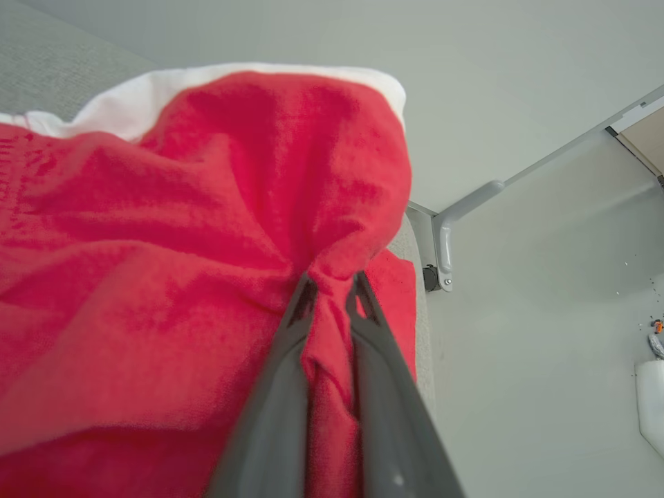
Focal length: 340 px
1. Give the depth of point (156, 23) relative to the camera. In millimetres, please. Roughly is fine. Just the number.
469
2. Depth to point (650, 72), please. In millimetres, please. Roughly is fine. Just the number.
505
3. Where along the depth axis is point (560, 101), counting from the camera? In millimetres, please. Roughly is fine. Just the number.
563
4. Okay, how far behind point (240, 48) does point (645, 410) sit? In millimetres, please. Roughly is fine. Just the number.
807
